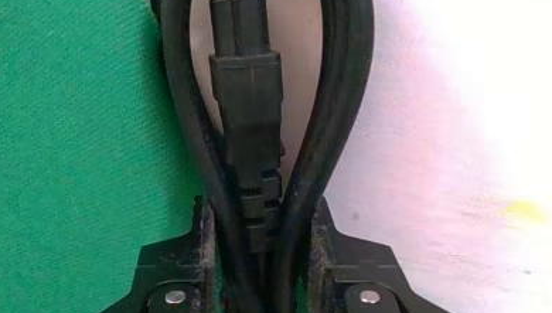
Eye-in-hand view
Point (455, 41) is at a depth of 0.153 metres.
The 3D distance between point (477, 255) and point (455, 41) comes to 0.057 metres.
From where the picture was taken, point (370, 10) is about 0.142 metres away.
